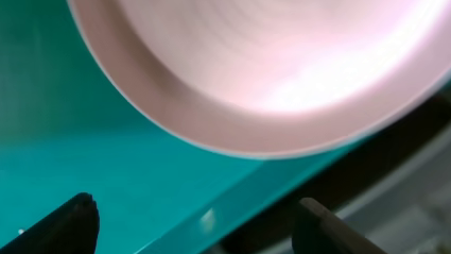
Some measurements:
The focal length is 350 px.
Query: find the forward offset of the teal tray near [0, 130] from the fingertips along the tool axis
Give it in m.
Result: 0.059 m.
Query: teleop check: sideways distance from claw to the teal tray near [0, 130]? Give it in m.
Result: 0.087 m left.
